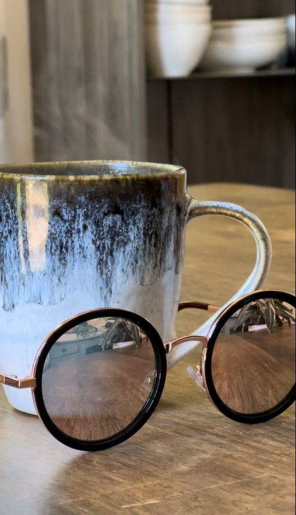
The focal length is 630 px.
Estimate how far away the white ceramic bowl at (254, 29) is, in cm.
174.9
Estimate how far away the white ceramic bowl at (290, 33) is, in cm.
178.7
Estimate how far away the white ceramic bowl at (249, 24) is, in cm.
174.6
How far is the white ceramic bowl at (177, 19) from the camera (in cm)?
166.9
